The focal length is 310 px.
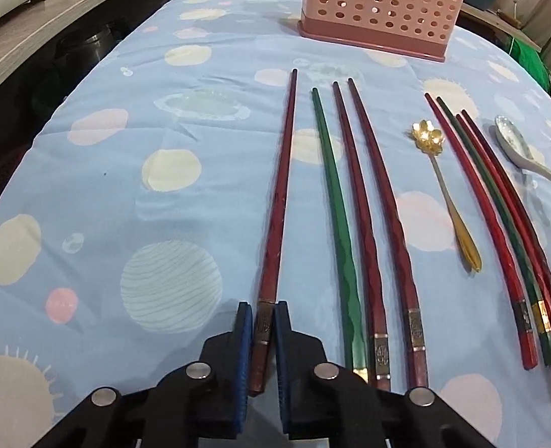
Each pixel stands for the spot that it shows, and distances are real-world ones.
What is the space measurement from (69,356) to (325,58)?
0.303 m

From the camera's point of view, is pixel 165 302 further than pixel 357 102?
No

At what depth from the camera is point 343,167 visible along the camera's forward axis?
0.182 meters

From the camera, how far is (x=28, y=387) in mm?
93

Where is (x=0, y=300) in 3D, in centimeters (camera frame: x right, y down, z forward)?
(-14.7, 4.1, 11.3)

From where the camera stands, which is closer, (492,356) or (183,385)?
(183,385)

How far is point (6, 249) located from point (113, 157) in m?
0.090

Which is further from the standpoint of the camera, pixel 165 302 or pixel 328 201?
pixel 328 201

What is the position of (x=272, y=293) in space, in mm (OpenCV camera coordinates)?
(-1, 30, 133)

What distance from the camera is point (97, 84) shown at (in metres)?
0.226

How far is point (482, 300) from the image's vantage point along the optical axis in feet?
0.449

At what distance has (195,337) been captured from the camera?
120 mm

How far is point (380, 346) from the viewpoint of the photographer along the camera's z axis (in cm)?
12.1

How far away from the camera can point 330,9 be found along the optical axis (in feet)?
0.883

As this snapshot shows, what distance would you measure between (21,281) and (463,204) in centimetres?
26.5

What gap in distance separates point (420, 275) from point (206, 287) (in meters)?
0.105

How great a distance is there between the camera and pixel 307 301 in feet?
0.436
